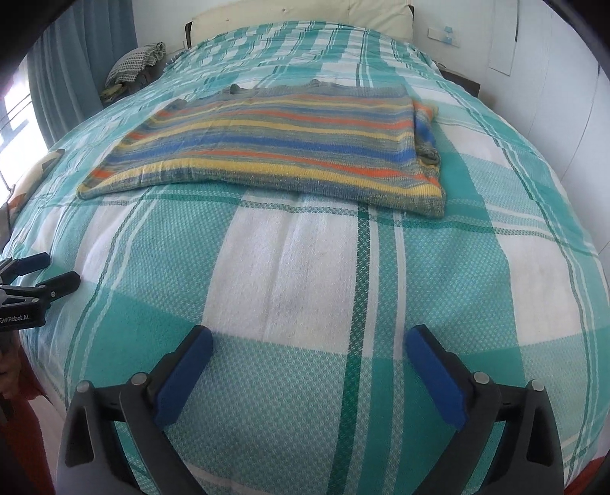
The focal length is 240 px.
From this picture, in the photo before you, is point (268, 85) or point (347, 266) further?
point (268, 85)

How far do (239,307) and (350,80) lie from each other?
15.65 inches

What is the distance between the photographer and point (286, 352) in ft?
0.293

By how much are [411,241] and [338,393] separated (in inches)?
3.33

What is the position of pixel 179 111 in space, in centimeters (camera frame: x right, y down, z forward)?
(-20.8, -24.1, 27.9)

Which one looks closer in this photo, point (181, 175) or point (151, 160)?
point (181, 175)

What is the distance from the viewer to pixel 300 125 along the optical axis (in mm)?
191

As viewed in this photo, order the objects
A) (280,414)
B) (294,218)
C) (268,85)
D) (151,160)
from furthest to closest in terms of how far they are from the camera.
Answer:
(268,85), (151,160), (294,218), (280,414)

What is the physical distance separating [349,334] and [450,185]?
0.133 m

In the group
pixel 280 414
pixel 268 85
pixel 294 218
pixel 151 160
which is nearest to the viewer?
pixel 280 414

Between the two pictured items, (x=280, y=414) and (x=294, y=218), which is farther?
(x=294, y=218)

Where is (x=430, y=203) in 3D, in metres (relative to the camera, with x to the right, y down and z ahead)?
(0.072, -0.034, 0.121)

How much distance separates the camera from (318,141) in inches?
6.92

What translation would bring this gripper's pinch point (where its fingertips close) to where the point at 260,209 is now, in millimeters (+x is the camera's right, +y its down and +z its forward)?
(-30, -68, 7)

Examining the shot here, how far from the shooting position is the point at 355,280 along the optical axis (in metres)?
0.106

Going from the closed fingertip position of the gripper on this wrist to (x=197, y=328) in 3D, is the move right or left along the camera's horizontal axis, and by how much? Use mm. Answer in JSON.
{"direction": "left", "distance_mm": 49}

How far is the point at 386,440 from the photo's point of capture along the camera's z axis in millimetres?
68

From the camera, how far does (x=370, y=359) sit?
86 mm

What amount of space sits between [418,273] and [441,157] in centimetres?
12.8

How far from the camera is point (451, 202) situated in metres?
0.133

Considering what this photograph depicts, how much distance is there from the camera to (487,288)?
0.320 ft

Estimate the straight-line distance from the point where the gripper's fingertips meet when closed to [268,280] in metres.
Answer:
0.040

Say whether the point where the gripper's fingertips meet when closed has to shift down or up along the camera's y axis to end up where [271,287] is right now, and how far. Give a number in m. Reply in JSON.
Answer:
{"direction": "up", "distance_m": 0.024}

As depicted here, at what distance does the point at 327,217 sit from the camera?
131mm

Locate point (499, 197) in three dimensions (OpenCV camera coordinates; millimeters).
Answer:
(151, -50, 134)

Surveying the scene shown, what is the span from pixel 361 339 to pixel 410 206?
82mm

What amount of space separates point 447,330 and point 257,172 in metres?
0.140
